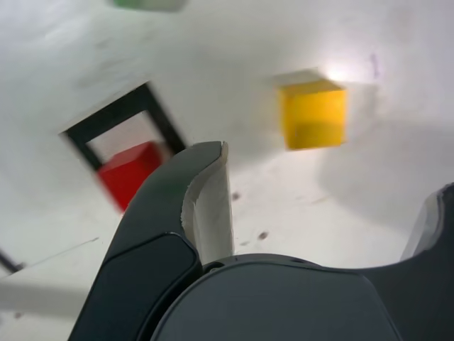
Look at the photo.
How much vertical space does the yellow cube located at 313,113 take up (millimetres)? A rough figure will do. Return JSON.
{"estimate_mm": 39}
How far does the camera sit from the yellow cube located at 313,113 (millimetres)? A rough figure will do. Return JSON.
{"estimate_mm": 188}
